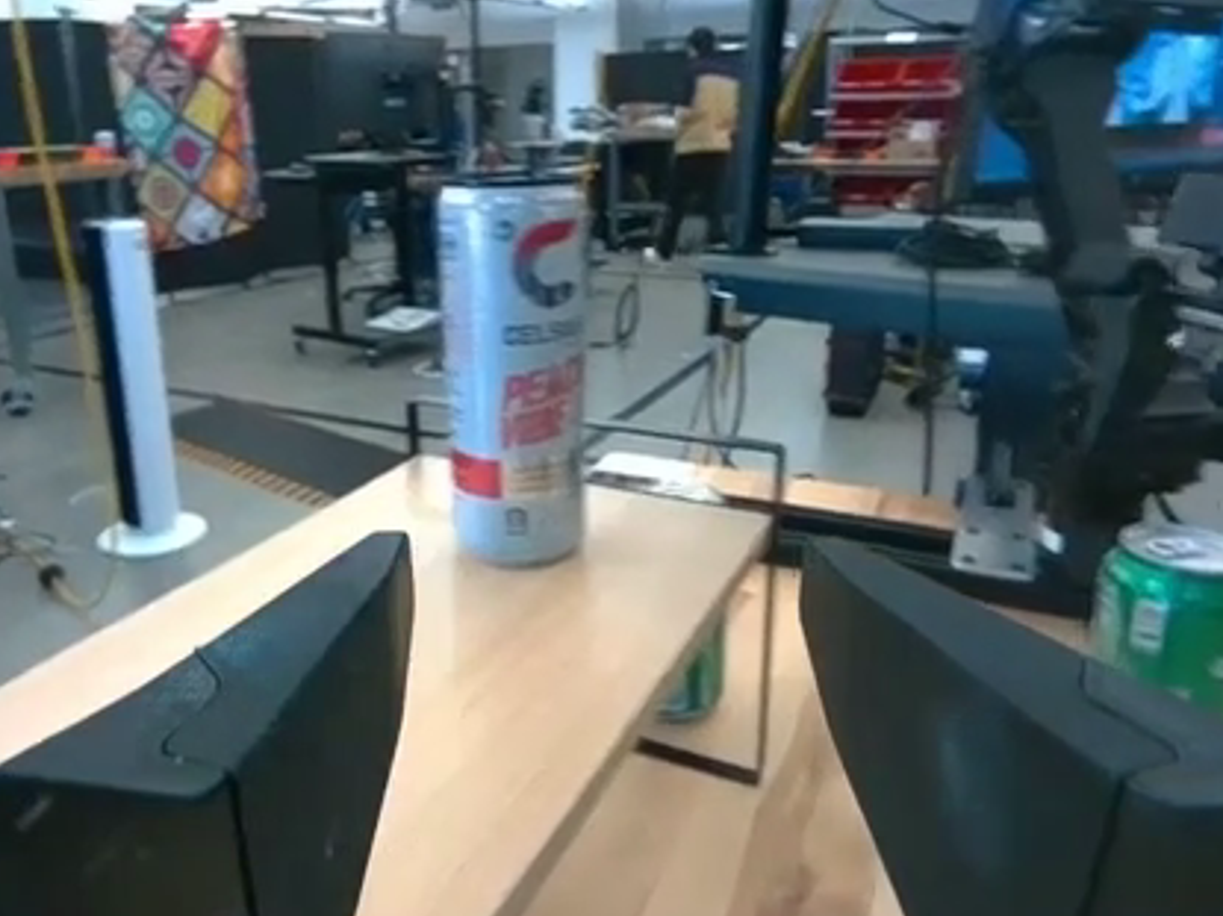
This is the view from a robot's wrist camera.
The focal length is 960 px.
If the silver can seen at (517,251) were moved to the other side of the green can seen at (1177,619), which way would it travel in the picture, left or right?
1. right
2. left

1.

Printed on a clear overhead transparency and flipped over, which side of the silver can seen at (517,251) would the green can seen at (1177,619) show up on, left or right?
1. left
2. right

1.

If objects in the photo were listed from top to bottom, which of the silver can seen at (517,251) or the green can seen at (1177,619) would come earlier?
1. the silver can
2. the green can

1.

